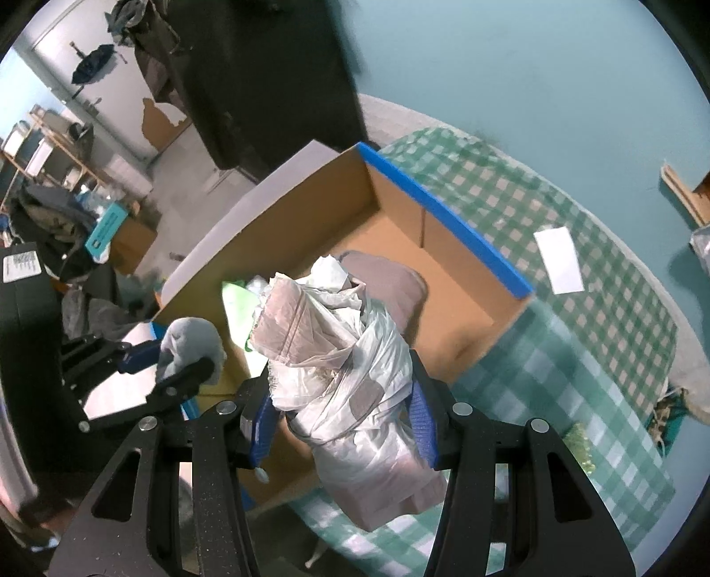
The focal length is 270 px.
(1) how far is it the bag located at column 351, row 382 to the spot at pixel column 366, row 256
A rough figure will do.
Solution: 236 mm.
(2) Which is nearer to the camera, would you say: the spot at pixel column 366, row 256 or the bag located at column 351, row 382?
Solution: The bag located at column 351, row 382.
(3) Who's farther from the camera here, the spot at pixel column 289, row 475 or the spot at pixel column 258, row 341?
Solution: The spot at pixel column 289, row 475.
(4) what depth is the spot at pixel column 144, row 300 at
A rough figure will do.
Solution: 1348 mm.
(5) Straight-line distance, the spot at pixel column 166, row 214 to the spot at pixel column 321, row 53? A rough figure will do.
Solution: 1510 mm.
